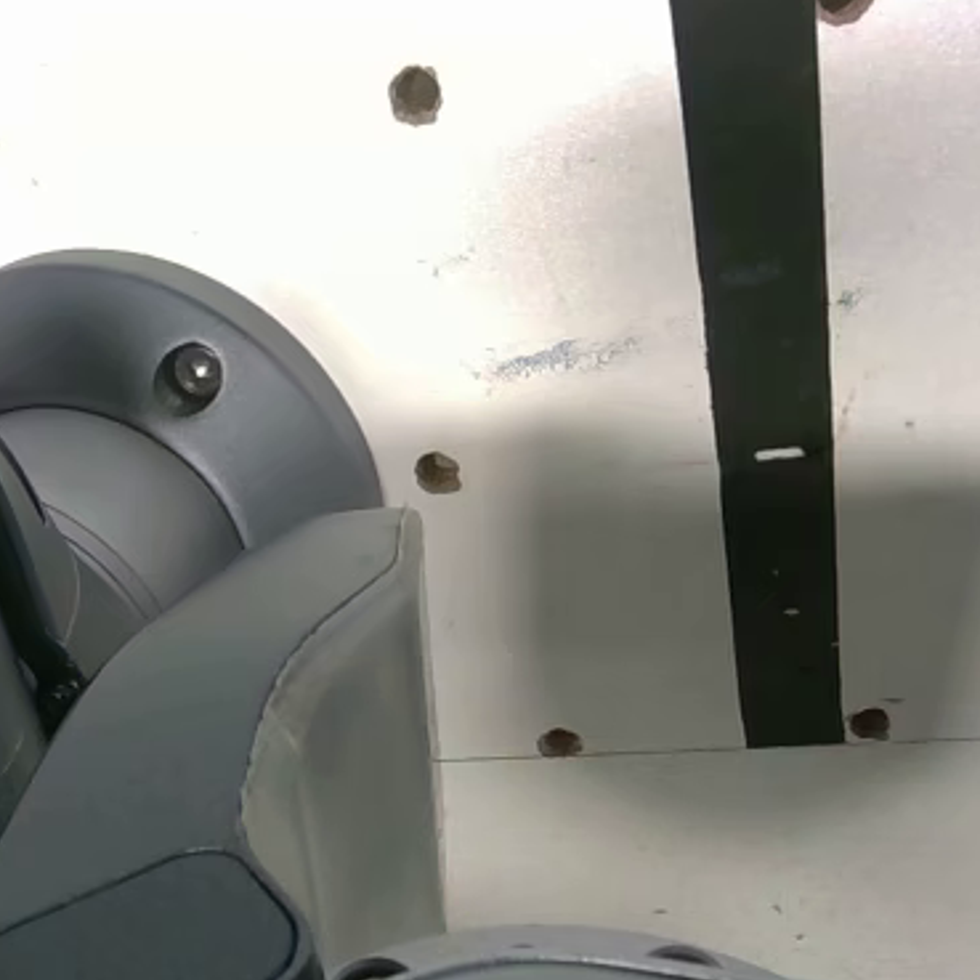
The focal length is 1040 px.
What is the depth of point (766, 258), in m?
0.168
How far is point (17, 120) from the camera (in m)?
0.179
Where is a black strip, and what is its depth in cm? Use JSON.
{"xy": [752, 378], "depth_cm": 17.9}
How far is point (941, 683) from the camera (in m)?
0.205
